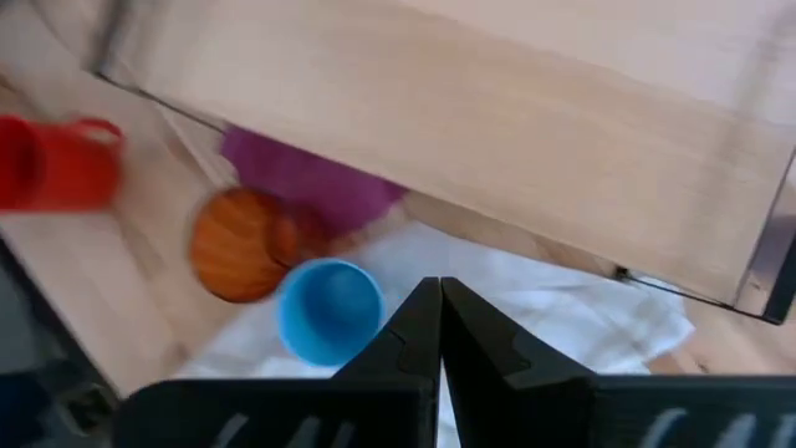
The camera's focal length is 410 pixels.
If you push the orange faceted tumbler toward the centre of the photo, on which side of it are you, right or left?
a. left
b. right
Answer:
a
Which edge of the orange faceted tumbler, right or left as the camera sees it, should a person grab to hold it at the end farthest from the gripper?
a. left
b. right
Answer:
a
